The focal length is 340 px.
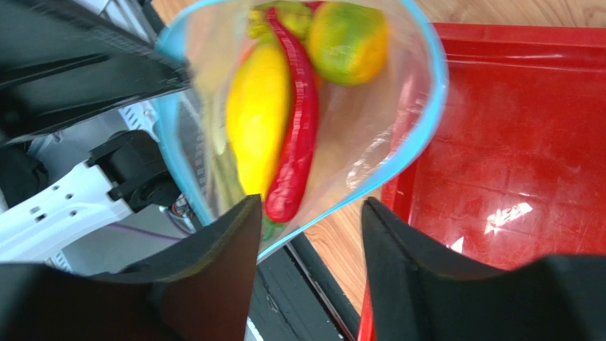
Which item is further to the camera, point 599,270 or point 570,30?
point 570,30

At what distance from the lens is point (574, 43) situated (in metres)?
0.233

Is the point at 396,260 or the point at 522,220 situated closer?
the point at 396,260

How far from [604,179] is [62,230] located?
1.717 feet

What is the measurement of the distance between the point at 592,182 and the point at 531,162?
0.170ft

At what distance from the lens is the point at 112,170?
0.373 metres

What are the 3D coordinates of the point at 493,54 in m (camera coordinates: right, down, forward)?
(0.176, -0.107, 0.304)

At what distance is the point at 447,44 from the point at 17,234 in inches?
17.16

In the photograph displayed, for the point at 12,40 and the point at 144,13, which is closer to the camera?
the point at 12,40

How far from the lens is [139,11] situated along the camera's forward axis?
0.540m

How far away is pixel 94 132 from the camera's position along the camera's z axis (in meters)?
0.610

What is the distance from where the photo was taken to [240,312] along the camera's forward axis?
0.349 ft

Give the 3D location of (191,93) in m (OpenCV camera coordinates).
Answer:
(-0.058, -0.040, 0.176)

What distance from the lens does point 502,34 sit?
0.830 feet

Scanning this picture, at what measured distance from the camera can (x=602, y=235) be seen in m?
0.307

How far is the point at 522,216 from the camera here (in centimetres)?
33.1

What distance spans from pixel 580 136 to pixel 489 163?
0.258 ft
